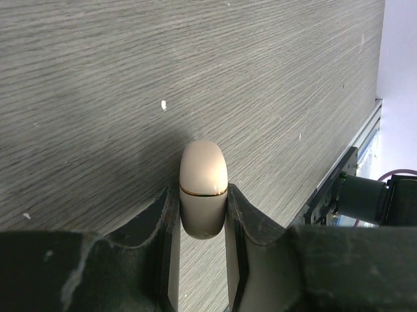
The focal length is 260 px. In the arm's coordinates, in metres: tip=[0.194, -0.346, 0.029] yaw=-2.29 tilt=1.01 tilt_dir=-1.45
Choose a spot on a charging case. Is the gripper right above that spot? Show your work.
Charging case: at (204, 170)
Where the gripper would land: (183, 182)
Gap right in the picture ≈ -0.019 m, ignoring height (the point only appears right of the landing spot because of the viewpoint)
Gap up in the picture ≈ 0.018 m
Picture right, in the arm's axes = (cos(yaw), sin(yaw)) = (cos(-2.29), sin(-2.29)) = (-0.659, -0.752)
Picture up, in the arm's axes = (-sin(yaw), cos(yaw)) = (0.752, -0.659)
Move = gap right × picture right + gap up × picture up = -0.019 × (-0.659, -0.752) + 0.018 × (0.752, -0.659) = (0.026, 0.002) m
Target = tip + move = (0.194, -0.346) + (0.026, 0.002) = (0.220, -0.344) m
Length of the move = √(0.026² + 0.002²) = 0.026 m
Lined up (within 0.02 m)? 0.026 ≥ 0.02, so no
